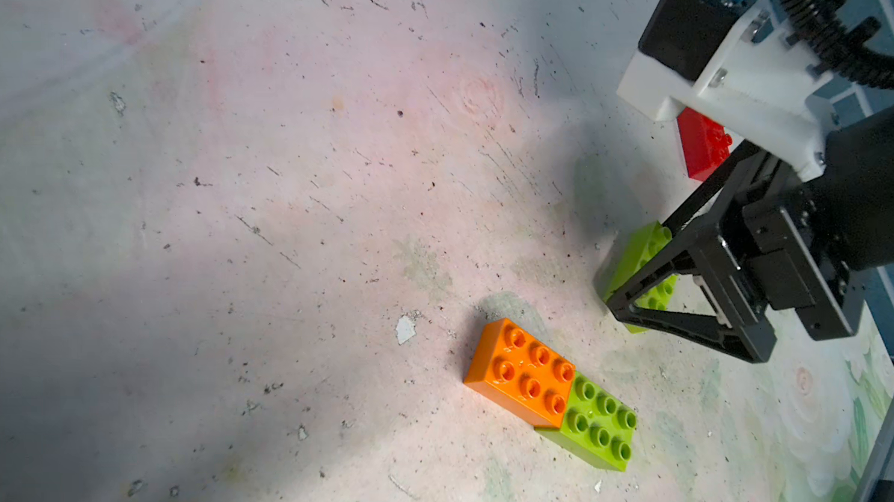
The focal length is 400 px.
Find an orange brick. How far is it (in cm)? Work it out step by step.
Position in the image: (518, 372)
Edge pixels: (478, 346), (567, 400)
Size in pixels = √((567 - 478)² + (400 - 346)²) = 104 px
Actual size ≈ 4.9 cm
Distance = focal length × actual size / size in pixels = 400 × 4.9 / 104 = 18.8 cm
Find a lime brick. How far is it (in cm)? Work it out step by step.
Position in the image: (598, 424)
Edge pixels: (576, 455), (616, 399)
Size in pixels = √((616 - 576)² + (455 - 399)²) = 69 px
Actual size ≈ 3.5 cm
Distance = focal length × actual size / size in pixels = 400 × 3.5 / 69 = 20.3 cm
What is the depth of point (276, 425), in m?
0.155
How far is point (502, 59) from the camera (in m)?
0.251
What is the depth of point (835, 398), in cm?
38.1
